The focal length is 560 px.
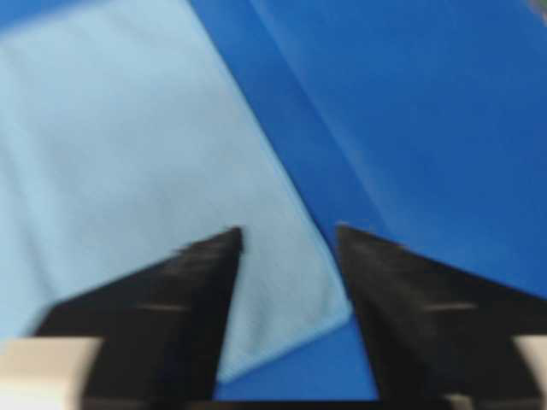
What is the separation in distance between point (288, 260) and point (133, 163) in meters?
0.116

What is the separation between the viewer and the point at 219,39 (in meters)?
0.387

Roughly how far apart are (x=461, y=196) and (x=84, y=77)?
257mm

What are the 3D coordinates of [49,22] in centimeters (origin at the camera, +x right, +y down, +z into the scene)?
(-16.0, -13.8, 40.2)

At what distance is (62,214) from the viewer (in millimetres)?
332

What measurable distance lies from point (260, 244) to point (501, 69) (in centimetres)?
19.4

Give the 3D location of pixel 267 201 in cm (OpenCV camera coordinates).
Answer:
(-0.2, -0.7, 32.8)

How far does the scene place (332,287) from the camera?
0.305 m

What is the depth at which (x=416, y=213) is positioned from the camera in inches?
12.56

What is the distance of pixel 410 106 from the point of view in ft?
1.153

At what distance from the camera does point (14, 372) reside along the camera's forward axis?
0.068m

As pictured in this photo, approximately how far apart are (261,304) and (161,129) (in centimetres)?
13.2

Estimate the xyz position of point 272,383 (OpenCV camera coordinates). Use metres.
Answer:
(0.001, 0.089, 0.288)

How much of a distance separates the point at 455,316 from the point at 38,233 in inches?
11.66

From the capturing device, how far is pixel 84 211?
0.332 m

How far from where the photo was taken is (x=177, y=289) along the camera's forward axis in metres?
0.092

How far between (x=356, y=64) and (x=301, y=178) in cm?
9.3

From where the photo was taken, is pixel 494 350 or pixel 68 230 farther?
pixel 68 230

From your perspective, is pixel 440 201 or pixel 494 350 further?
pixel 440 201

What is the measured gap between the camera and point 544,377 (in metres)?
0.067

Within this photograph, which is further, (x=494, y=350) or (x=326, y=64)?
(x=326, y=64)
